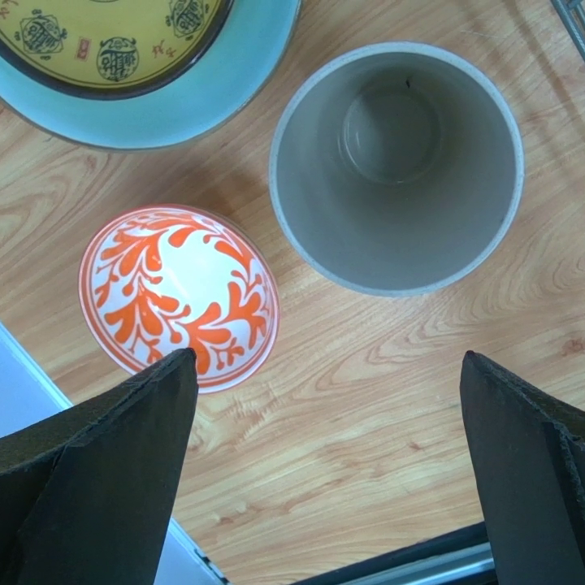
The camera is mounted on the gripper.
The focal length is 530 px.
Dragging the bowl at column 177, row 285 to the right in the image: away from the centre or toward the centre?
Toward the centre

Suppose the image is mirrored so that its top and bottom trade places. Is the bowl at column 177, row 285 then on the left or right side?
Left

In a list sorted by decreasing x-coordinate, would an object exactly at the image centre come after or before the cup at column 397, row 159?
After

